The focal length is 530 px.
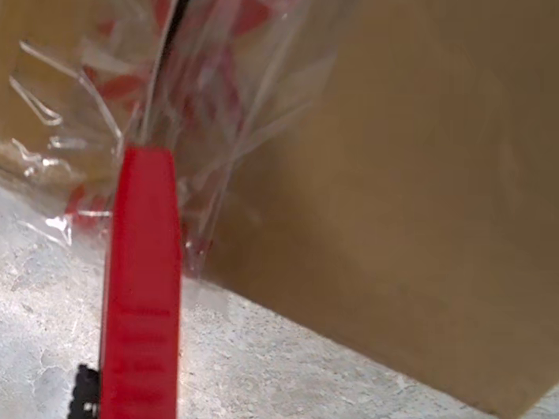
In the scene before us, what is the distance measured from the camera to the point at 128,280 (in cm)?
7.7

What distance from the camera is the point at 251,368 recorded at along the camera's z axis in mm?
254

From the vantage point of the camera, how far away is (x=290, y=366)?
0.257 metres

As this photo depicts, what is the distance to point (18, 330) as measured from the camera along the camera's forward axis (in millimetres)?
231

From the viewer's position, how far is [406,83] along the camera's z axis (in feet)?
0.473

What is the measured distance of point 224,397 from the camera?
10.04 inches

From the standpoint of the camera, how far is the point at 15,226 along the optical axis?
223 millimetres

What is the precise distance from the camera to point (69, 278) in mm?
232

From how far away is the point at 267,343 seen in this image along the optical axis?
0.832ft
